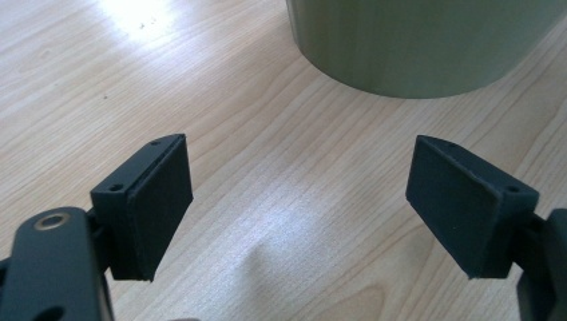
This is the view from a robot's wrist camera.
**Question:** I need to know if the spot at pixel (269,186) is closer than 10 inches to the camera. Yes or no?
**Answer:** Yes.

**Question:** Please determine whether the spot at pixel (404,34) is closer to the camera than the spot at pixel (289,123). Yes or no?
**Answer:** Yes.

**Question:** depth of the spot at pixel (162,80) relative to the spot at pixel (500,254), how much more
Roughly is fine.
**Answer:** About 5 inches.

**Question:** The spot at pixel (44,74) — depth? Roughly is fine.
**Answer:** The depth is 9 inches.

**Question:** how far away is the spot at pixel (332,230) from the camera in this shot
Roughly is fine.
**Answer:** Depth: 6 inches.

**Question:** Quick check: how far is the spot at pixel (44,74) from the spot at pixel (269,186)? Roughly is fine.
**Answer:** Roughly 8 inches.

